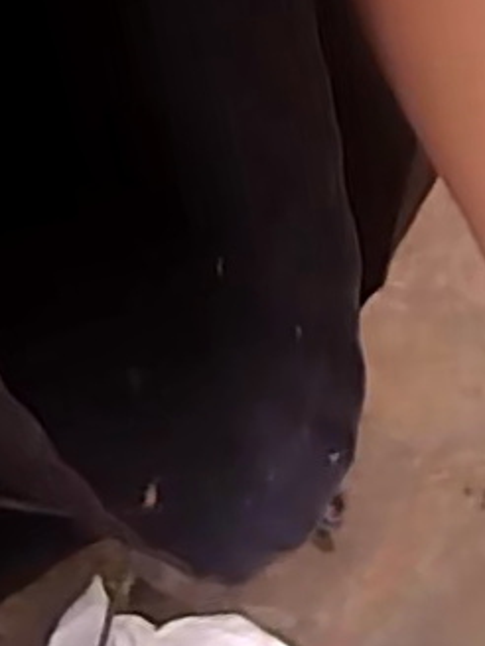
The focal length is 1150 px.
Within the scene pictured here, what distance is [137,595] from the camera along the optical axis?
0.488m

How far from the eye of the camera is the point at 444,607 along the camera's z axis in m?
0.484

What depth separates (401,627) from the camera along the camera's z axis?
480 millimetres

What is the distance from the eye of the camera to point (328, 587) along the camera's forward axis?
1.642 ft

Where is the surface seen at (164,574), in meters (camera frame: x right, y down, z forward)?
(-0.035, 0.113, 0.513)

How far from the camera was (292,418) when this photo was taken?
0.261 m

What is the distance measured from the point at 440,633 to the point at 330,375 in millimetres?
263

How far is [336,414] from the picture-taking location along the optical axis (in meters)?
0.249

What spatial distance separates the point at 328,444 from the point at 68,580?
0.926 feet

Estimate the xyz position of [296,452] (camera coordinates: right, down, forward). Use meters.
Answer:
(0.012, 0.029, 0.257)

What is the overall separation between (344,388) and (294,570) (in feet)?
0.910

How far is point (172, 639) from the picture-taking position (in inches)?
17.99

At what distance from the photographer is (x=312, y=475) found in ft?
0.826

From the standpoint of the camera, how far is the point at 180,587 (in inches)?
19.96

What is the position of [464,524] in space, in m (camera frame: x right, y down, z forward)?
(0.102, 0.093, 0.518)
